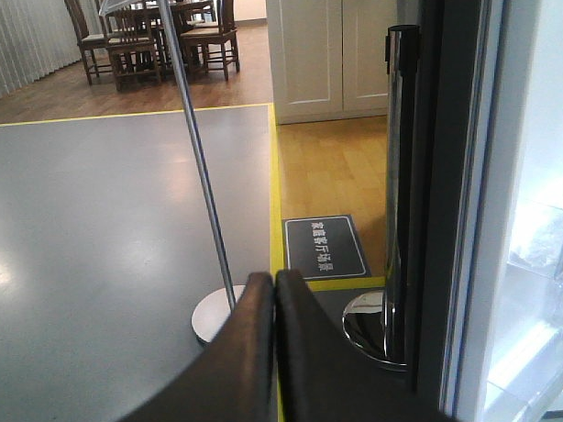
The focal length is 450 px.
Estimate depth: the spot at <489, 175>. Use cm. Depth: 47.8 cm.
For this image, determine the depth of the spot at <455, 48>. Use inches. It's roughly 17.1 in from the lens.
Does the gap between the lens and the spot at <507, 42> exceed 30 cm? yes
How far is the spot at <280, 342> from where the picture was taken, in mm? Around 102 mm.
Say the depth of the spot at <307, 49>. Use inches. About 118.7 in.
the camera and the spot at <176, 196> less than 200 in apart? yes
